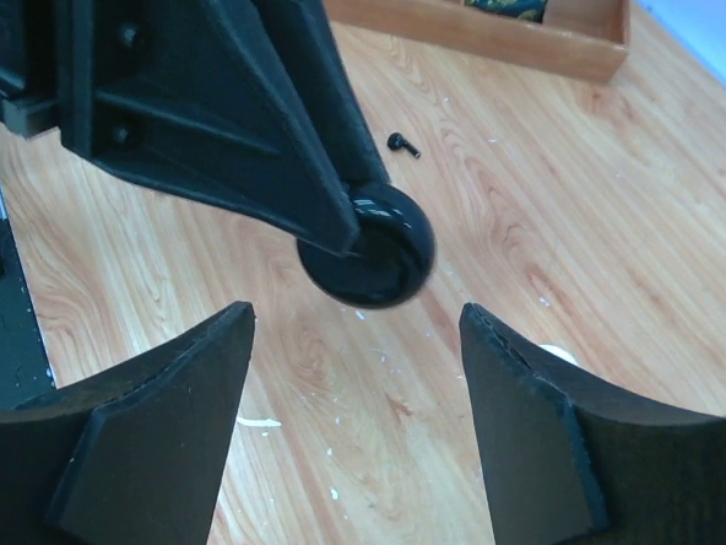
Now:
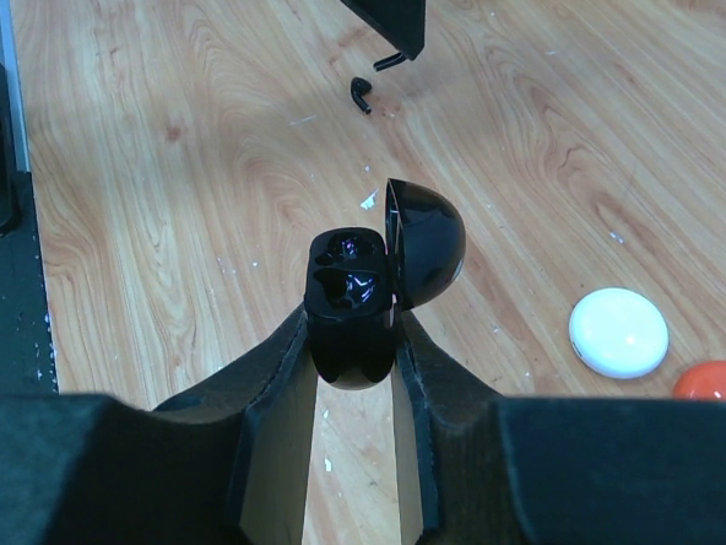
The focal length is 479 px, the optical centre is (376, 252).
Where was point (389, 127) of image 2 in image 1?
hidden
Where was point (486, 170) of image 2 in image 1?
[446, 241]
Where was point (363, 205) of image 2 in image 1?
hidden
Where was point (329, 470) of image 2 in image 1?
[335, 498]
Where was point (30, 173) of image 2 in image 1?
[7, 220]
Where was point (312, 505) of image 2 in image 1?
[323, 528]
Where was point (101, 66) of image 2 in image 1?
hidden
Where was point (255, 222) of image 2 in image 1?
[252, 281]
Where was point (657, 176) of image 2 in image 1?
[572, 252]
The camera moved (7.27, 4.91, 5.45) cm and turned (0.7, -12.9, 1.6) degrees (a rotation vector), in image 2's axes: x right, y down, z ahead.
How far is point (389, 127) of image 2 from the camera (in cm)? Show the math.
In image 1: hidden, so can't triangulate
Estimated depth ≈ 35.4 cm
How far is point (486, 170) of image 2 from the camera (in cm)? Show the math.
In image 1: (446, 241)
Lens distortion: small
Without the rotation = (446, 241) rotated by (-0.7, 12.9, -1.6) degrees = (562, 243)
Shift in x = 562 - 486 = 76 px
Pixels from centre = 562 - 376 = 186 px
Depth = (focal length * move right - pixels from centre * move ahead) / shift = (479 * 7.27 - 186 * 5.45) / 76 = (3482.33 - 1013.7) / 76 = 2468.63 / 76 = 32.5 cm
